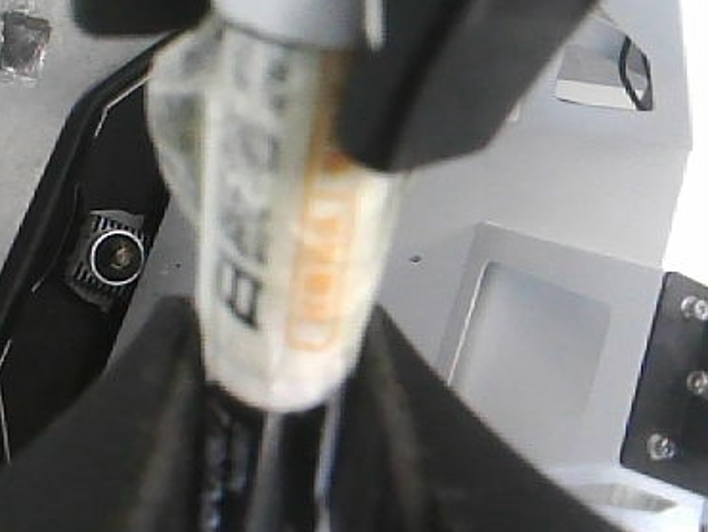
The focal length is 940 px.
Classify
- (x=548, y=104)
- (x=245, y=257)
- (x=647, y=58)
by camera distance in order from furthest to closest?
1. (x=548, y=104)
2. (x=647, y=58)
3. (x=245, y=257)

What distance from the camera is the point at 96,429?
0.279 ft

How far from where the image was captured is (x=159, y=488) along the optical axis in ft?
0.266

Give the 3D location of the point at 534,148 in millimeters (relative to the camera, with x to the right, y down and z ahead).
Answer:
(110, -72, 578)

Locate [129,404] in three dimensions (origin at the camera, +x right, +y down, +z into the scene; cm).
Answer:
(-2.2, 1.3, 9.1)

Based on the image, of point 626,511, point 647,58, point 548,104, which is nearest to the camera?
point 626,511

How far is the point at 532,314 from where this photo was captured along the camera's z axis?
52.6cm

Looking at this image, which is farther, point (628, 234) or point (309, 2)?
point (628, 234)

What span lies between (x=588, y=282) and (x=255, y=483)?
1.051 ft

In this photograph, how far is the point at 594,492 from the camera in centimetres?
38.7

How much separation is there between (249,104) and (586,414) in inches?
12.44

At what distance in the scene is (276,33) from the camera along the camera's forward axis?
7.3 cm

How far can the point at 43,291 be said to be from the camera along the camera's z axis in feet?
2.831

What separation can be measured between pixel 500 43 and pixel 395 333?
52 mm

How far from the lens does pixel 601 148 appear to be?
0.544 m

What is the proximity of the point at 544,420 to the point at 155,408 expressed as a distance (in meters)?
0.429

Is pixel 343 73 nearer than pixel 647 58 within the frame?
Yes

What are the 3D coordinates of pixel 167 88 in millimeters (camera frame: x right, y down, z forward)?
(-19, -18, 92)

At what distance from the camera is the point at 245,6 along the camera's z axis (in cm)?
7.3

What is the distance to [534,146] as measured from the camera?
1.899ft

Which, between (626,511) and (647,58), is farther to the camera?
(647,58)

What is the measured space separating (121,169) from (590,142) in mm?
503
